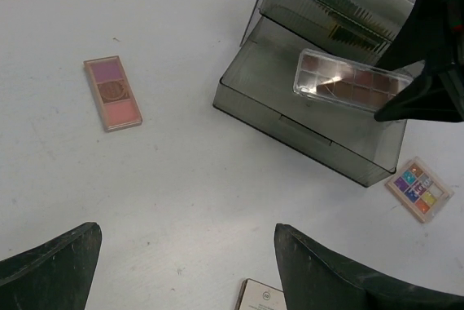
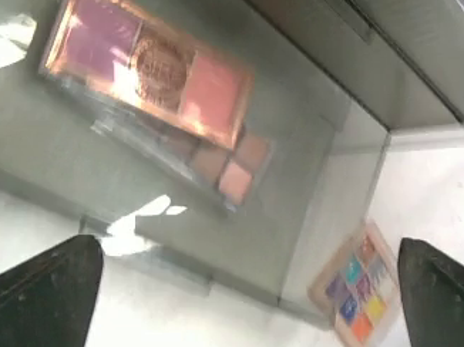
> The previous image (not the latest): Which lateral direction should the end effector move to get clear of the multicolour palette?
left
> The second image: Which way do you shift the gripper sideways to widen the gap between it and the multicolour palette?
left
